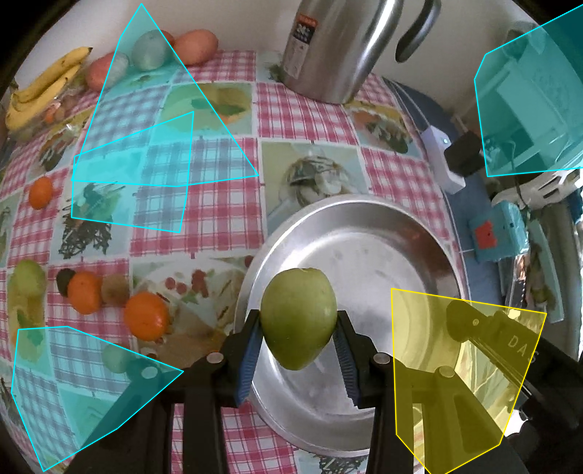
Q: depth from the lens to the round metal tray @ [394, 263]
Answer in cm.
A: 20.9 cm
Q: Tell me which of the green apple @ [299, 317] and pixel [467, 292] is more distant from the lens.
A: Pixel [467, 292]
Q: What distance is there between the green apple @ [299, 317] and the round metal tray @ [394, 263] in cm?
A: 15.3 cm
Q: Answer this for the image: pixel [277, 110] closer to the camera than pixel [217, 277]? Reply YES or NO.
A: NO
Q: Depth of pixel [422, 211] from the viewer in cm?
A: 24.0 cm
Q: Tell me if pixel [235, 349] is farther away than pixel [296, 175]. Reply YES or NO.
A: NO
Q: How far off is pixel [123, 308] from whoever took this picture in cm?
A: 14.1 cm
